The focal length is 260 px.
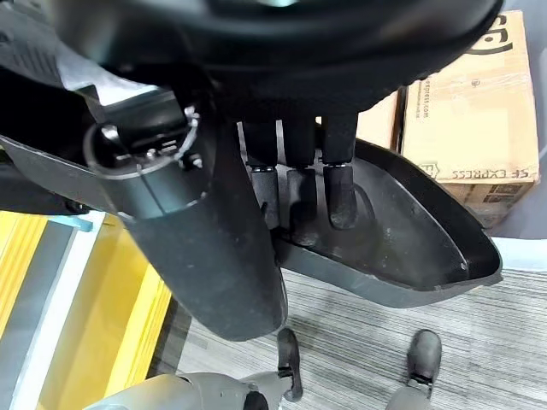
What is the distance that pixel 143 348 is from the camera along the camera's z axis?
0.75 metres

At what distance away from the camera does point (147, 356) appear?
2.516 ft

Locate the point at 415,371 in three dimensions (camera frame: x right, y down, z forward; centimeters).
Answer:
(32.7, 36.5, 58.7)

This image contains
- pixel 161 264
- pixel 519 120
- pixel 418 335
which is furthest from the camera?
pixel 418 335

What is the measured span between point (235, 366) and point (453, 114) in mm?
852

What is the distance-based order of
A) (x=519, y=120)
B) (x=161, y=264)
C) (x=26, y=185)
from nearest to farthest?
(x=161, y=264) < (x=26, y=185) < (x=519, y=120)

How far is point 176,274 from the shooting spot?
0.07 meters

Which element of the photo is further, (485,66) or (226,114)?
(485,66)

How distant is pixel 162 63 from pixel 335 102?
4.1 centimetres

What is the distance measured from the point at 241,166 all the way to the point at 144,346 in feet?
2.90

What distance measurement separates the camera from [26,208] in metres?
0.15

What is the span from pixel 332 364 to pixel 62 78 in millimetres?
788

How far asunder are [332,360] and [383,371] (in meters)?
0.12

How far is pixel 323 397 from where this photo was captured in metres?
0.66

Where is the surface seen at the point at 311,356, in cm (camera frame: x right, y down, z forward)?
(10.7, 40.0, 71.0)

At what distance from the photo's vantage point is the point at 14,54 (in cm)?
6.2

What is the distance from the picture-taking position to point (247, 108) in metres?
0.07

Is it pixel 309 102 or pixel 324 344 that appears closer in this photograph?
pixel 309 102

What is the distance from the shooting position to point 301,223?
12.5cm

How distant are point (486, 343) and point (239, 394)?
54.1 cm

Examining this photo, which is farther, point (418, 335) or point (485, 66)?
point (418, 335)

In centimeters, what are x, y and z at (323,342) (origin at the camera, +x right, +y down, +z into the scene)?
(13.9, 35.8, 70.6)

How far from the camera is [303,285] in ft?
2.58
